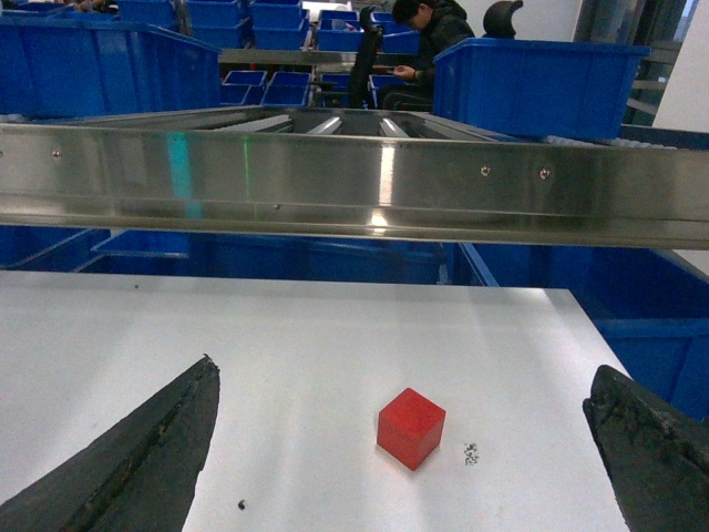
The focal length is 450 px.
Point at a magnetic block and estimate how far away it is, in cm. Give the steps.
Position in the image: (410, 428)
Opposite edges: (389, 454), (430, 401)
Size in pixels = sqrt((430 - 389)^2 + (454 - 401)^2) = 67 px
Actual size ≈ 5.0 cm
Depth = focal length * actual size / size in pixels = 450 * 5.0 / 67 = 33.6 cm
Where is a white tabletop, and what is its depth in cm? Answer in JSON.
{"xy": [278, 355], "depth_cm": 42.5}
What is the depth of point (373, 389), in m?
0.389
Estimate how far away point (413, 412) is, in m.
0.319
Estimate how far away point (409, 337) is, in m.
0.452
